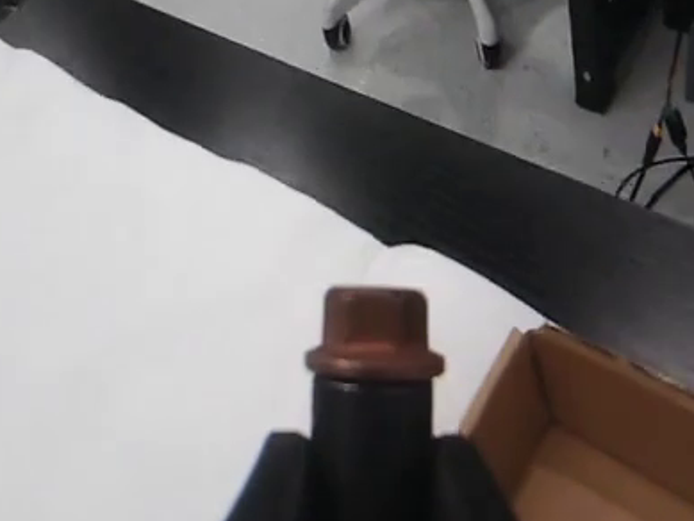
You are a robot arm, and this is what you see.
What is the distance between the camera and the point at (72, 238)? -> 46.0 centimetres
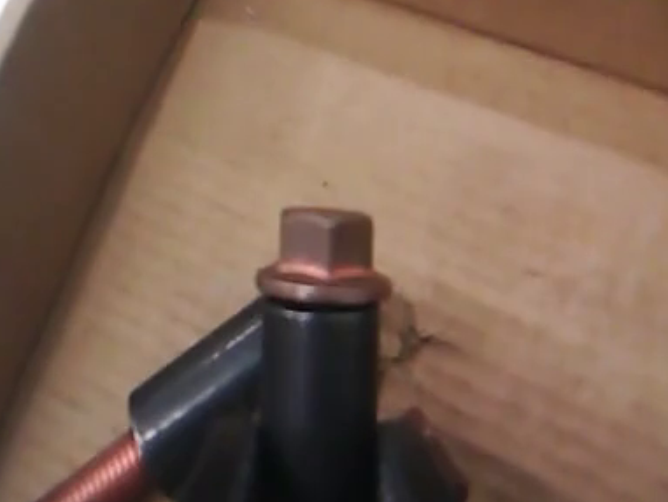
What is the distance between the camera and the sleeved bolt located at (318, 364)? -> 11.7 centimetres
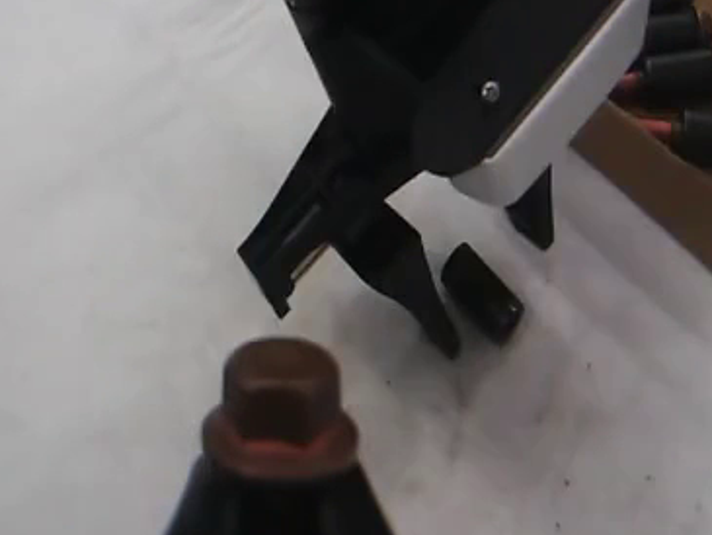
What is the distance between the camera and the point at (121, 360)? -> 38.4 centimetres
